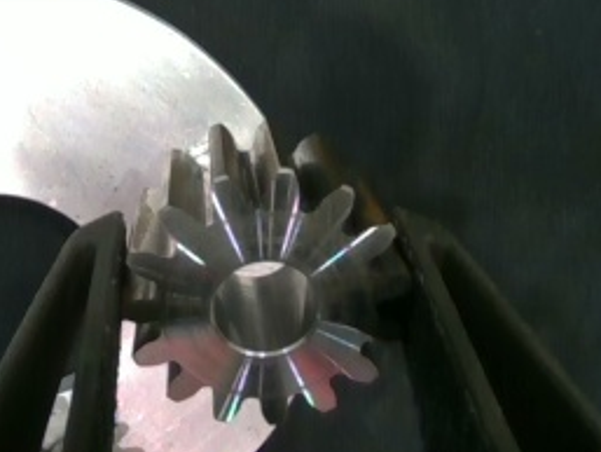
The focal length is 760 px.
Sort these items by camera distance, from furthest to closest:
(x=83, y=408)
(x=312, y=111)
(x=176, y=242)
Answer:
(x=312, y=111)
(x=176, y=242)
(x=83, y=408)

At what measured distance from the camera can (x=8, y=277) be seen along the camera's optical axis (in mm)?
162

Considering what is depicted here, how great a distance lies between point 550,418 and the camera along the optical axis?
0.09 m

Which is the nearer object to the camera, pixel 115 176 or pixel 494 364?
pixel 494 364

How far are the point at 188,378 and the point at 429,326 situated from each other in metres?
0.04

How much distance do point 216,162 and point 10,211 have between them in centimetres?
6.4

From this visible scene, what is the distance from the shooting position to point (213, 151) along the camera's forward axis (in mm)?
118

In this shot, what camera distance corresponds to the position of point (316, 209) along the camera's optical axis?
0.352ft

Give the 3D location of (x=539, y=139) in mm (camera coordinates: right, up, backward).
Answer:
(48, 17, -166)

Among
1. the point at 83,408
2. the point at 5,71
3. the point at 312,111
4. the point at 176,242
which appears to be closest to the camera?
the point at 83,408

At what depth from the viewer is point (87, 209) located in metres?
0.15

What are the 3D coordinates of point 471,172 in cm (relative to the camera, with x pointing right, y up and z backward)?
(3.5, 1.1, -16.7)

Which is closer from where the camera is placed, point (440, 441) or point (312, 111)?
point (440, 441)

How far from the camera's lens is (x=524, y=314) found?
18.1 cm

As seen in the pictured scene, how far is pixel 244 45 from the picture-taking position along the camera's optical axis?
15.2cm

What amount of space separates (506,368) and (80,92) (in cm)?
9.2

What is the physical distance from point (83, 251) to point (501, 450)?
0.06m

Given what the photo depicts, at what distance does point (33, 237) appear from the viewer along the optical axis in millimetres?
159

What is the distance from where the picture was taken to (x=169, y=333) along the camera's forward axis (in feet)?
0.35

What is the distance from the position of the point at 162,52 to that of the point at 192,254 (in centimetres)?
5.3

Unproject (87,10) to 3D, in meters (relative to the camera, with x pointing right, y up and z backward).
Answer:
(-0.039, 0.039, -0.136)

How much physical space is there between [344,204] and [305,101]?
0.06m

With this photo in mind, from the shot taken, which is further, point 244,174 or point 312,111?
point 312,111
